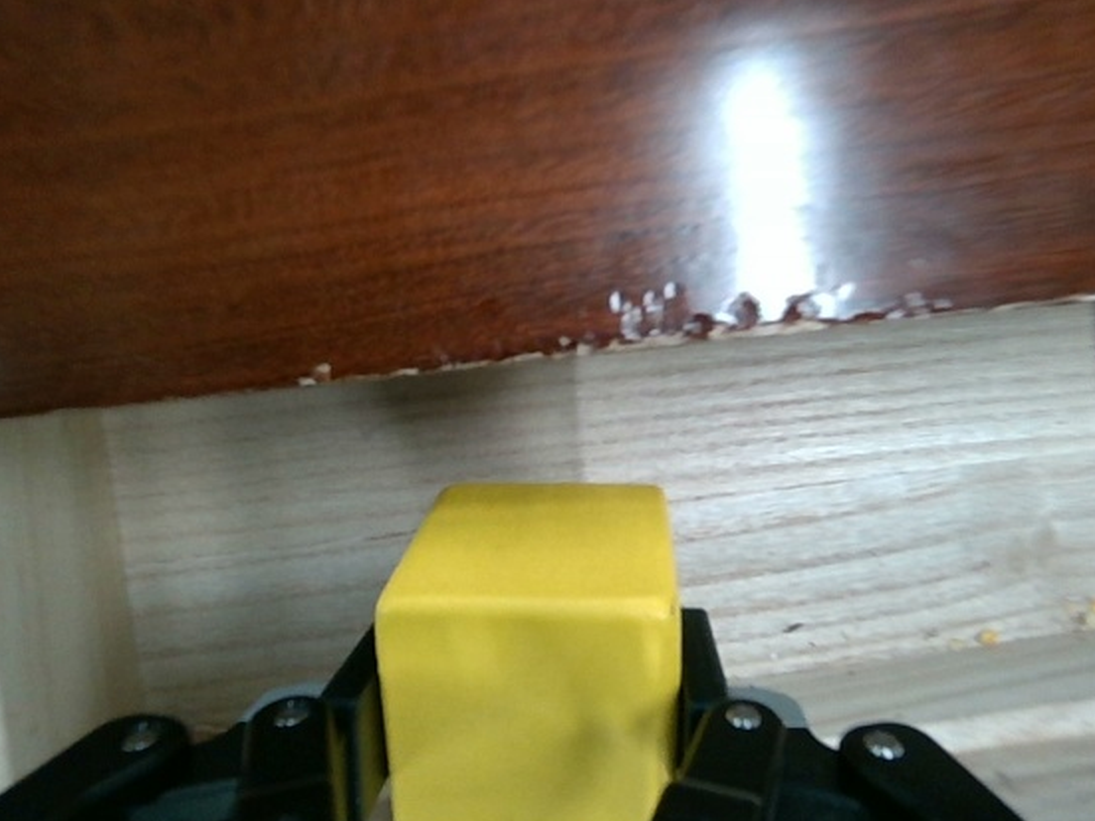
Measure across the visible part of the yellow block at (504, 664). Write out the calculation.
Real span ≈ 4.7 cm
Edges: (379, 664), (679, 664)
Span in the image = 679 - 379 = 300 px
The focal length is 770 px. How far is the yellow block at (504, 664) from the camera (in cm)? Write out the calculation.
Depth = focal length · real span / span in the image = 770 · 4.7 / 300 = 12.1 cm
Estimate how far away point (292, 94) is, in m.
0.14
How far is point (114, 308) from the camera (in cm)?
13.6
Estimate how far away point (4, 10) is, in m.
0.14
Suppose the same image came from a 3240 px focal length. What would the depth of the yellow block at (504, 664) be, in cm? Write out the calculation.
Depth = focal length · real span / span in the image = 3240 · 4.7 / 300 = 50.8 cm
